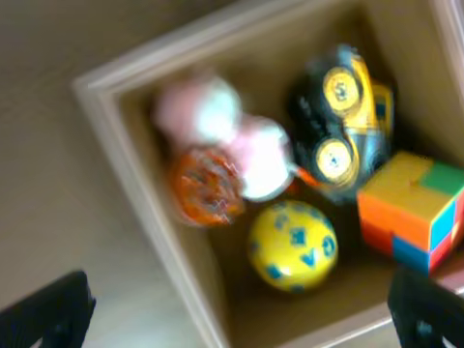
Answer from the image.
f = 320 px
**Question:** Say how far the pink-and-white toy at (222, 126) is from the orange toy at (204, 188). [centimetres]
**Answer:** ~4.4 centimetres.

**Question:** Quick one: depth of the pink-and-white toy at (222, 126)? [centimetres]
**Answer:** ~21.1 centimetres.

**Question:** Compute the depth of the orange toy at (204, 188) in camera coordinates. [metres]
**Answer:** ~0.206 metres.

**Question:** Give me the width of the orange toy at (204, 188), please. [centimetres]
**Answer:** ~4.6 centimetres.

